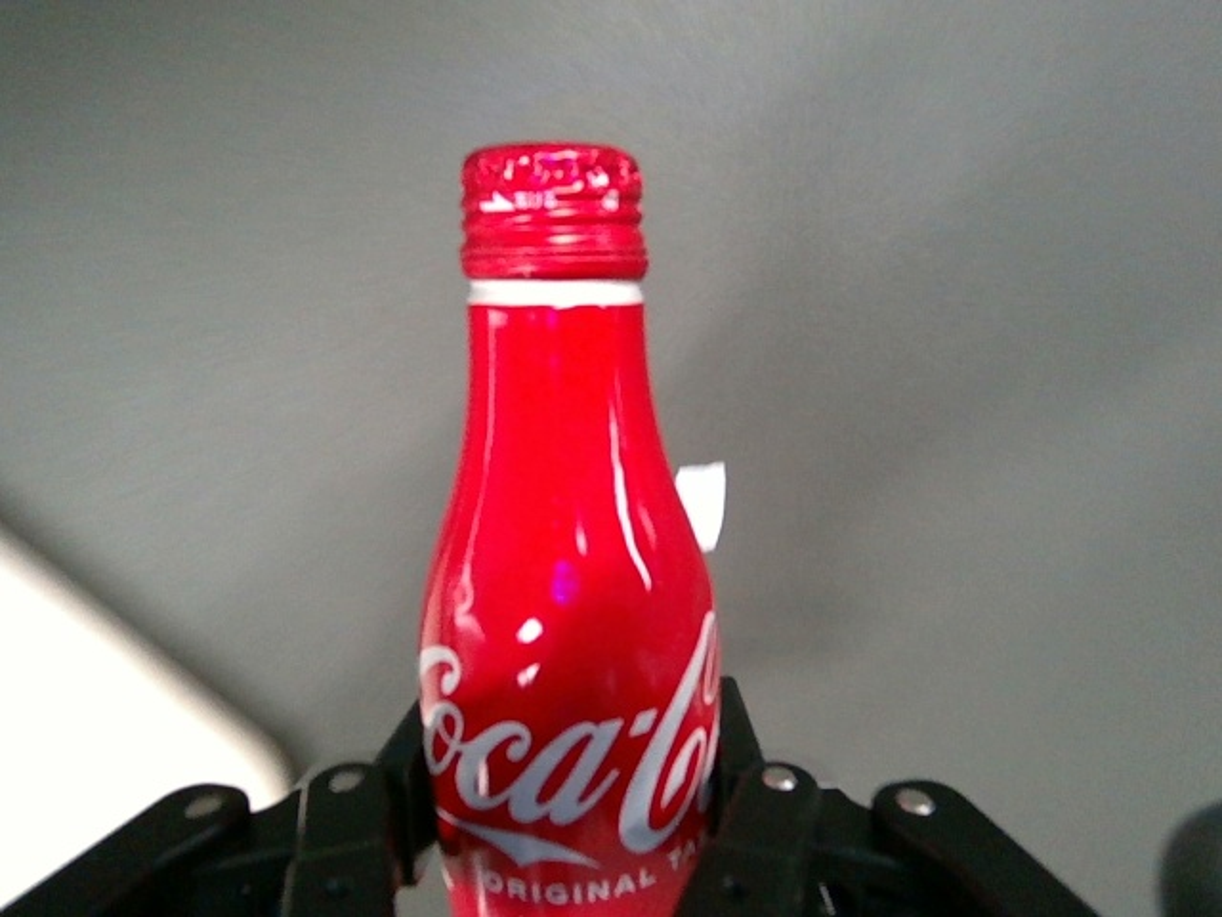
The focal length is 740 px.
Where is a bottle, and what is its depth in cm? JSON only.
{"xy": [569, 650], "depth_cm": 10.4}
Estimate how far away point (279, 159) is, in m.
0.231
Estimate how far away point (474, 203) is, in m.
0.107
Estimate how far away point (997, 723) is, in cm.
30.3
